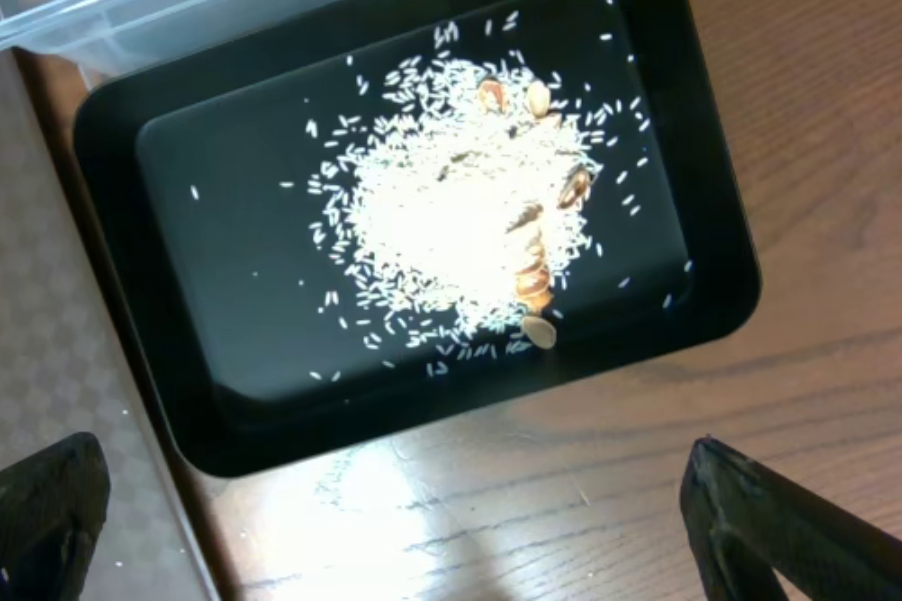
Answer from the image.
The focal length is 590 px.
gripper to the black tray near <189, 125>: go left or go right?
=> Left.
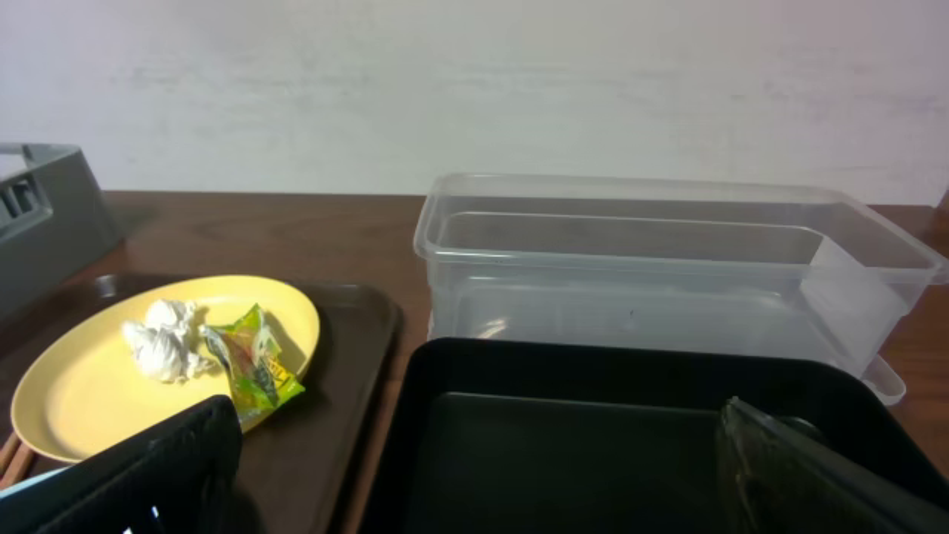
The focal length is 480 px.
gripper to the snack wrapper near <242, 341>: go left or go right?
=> Left.
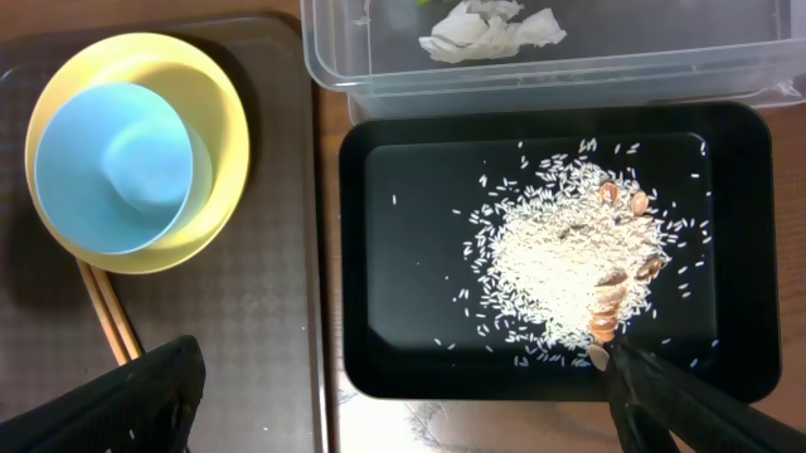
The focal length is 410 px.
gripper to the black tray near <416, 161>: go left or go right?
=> Right.
